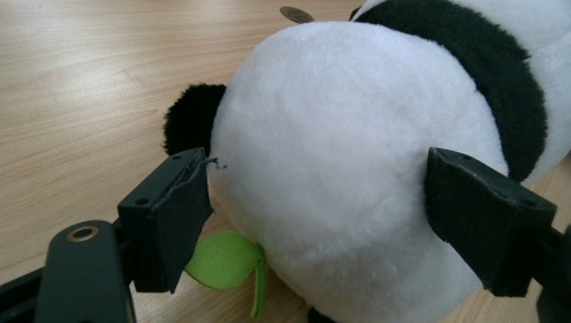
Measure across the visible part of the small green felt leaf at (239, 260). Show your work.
Physical size ≈ 1.8 cm
Endpoints: (222, 289), (252, 242)
Apparent size = √((252 - 222)² + (289 - 242)²) = 56 px
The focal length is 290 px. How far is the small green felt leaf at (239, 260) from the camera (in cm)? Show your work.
Depth = focal length × physical size / apparent size = 290 × 1.8 / 56 = 9.3 cm
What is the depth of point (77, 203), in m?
0.146
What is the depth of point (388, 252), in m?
0.105
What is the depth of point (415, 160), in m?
0.103
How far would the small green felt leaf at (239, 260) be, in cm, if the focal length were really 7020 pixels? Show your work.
Depth = focal length × physical size / apparent size = 7020 × 1.8 / 56 = 225.6 cm
